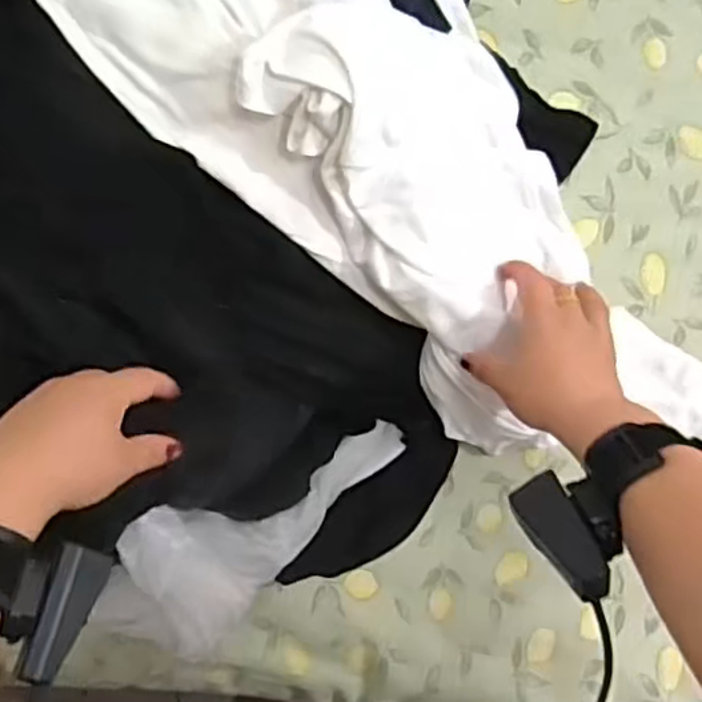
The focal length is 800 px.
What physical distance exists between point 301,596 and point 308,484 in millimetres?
97

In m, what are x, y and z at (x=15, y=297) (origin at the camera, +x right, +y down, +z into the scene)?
(-0.211, -0.033, 0.500)

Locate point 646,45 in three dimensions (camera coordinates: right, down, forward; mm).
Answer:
(237, -244, 654)

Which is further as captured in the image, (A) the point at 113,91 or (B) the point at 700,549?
(A) the point at 113,91

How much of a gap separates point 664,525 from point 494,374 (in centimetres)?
16.5

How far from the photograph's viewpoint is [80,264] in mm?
500

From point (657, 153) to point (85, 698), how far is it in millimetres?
1234

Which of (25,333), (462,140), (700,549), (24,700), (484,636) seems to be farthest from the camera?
(24,700)

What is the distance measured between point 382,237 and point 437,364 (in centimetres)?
10.7

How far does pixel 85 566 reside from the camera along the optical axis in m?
0.41

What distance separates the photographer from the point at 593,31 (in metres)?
0.66

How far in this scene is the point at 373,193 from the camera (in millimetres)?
510

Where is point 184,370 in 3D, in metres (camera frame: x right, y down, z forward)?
(-0.110, 0.013, 0.525)

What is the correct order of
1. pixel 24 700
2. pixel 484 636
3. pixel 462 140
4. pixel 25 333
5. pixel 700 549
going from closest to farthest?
pixel 700 549, pixel 25 333, pixel 462 140, pixel 484 636, pixel 24 700

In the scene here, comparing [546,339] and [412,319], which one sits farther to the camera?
[412,319]

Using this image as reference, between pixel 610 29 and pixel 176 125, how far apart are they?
370 millimetres

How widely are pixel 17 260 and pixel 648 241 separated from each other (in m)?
0.47

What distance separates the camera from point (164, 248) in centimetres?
50.5

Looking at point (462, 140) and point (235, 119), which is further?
point (462, 140)

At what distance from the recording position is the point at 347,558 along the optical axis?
2.021 ft

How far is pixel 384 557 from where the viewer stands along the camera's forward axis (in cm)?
63.0

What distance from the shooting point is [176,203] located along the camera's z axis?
50.2 centimetres

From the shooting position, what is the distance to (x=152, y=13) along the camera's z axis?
19.76 inches
